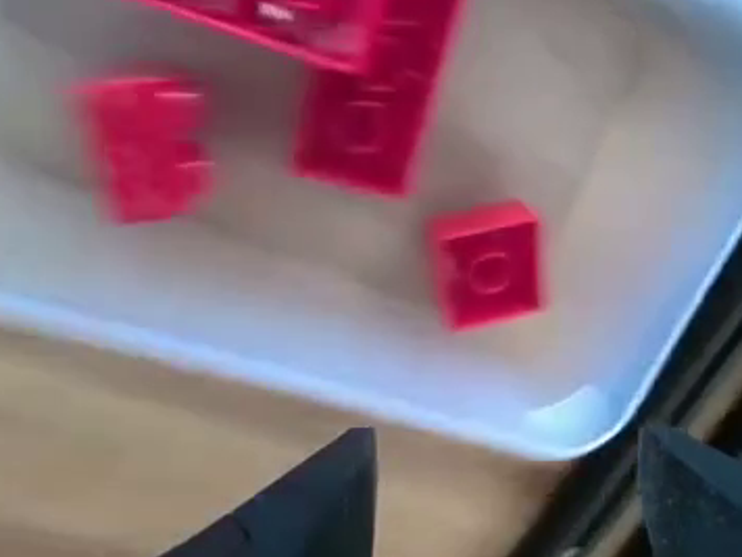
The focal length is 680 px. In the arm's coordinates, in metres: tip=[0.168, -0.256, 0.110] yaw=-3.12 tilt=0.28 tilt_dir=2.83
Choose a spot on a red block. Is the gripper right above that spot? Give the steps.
Red block: pixel (486, 238)
Where the gripper would land: (381, 229)
Gap right in the picture: about 0.028 m
Gap up in the picture: about 0.002 m
Picture right, in the arm's axes = (cos(yaw), sin(yaw)) = (cos(-3.12), sin(-3.12)) = (-1.000, -0.022)
Picture up, in the arm's axes = (-sin(yaw), cos(yaw)) = (0.022, -1.000)
Move = gap right * picture right + gap up * picture up = 0.028 * (-1.000, -0.022) + 0.002 * (0.022, -1.000) = (-0.028, -0.003) m
New position = tip + move = (0.168, -0.256) + (-0.028, -0.003) = (0.140, -0.259) m
Length of the move = sqrt((-0.028)^2 + (-0.003)^2) = 0.028 m
Lined up (within 0.02 m)? 0.028 >= 0.02, so no
